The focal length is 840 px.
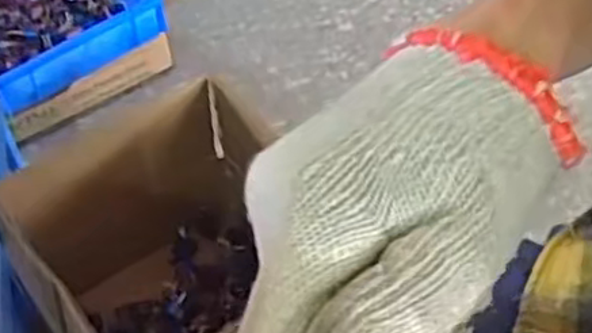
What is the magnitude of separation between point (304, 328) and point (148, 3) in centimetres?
108.6

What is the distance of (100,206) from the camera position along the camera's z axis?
1.044 m

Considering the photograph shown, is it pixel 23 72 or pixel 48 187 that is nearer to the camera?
pixel 48 187

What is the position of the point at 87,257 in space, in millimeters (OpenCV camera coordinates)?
(-273, 120, 1091)

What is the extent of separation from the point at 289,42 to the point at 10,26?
0.475 meters

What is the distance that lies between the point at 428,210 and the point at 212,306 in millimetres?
865

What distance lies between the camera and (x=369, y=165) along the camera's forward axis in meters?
0.238

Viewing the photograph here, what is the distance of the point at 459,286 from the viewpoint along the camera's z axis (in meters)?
0.230

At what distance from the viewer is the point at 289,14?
153.7cm

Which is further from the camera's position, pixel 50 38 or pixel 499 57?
pixel 50 38

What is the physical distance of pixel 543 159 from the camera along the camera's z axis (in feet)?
0.840

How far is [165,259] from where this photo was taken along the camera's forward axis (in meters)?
1.150

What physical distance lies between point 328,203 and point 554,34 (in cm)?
10.6

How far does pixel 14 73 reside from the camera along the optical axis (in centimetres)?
117.5

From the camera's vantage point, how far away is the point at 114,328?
1058mm

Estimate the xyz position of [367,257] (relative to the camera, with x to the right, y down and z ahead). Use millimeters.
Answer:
(20, 25, 234)

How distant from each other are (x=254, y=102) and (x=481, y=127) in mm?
1174

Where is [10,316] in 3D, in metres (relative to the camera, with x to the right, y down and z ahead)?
(-0.355, 0.186, 1.033)

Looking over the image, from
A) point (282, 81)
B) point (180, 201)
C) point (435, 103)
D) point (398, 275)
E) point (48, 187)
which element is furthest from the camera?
point (282, 81)

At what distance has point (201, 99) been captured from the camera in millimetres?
1042

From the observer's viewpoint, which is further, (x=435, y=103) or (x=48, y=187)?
(x=48, y=187)

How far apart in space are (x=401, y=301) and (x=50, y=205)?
0.812m

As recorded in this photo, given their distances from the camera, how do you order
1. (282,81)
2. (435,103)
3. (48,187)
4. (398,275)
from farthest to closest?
(282,81), (48,187), (435,103), (398,275)
